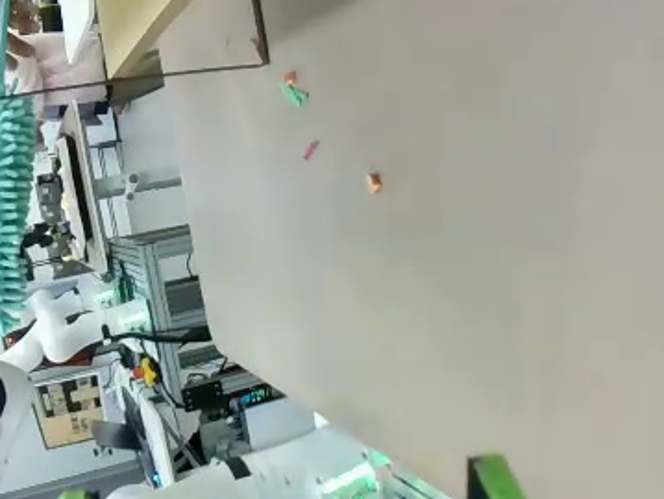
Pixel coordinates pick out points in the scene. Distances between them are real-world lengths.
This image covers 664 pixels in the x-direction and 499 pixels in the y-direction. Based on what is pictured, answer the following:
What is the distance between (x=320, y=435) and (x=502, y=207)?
63.7 cm

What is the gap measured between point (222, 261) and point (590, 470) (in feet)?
2.128

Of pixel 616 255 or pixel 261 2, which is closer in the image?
pixel 616 255

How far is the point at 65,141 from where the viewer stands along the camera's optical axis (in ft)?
7.210

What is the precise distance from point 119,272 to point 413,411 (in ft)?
7.737

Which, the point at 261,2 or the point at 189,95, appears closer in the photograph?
the point at 261,2

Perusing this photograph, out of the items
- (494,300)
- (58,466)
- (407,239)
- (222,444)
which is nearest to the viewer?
(494,300)

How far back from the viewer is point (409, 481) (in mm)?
851

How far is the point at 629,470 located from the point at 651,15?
0.239 meters

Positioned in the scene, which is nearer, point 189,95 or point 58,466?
point 189,95

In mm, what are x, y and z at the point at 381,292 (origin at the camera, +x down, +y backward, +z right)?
(36, -552, 42)

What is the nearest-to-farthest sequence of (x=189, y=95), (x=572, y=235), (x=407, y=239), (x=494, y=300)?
(x=572, y=235)
(x=494, y=300)
(x=407, y=239)
(x=189, y=95)

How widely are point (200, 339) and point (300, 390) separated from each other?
1.684m

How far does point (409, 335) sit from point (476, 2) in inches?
10.40

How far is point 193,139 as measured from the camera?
0.934 meters

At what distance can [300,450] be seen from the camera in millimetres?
927

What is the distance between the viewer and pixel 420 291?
50.1 cm

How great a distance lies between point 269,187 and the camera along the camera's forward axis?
2.370 ft

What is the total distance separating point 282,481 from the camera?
88.1cm

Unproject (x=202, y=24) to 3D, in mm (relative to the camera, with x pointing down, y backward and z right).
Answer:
(-288, -805, -160)

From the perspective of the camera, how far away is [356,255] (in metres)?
0.578

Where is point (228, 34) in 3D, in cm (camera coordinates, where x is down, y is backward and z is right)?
(-24.9, -73.3, -11.5)

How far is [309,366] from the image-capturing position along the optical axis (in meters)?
0.724
